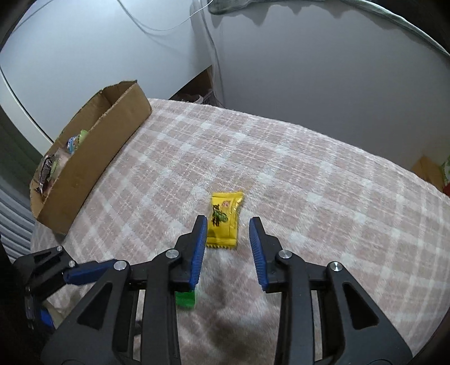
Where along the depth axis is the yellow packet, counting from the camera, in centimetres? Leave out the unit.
13.1
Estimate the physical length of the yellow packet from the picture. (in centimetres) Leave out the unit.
4.6
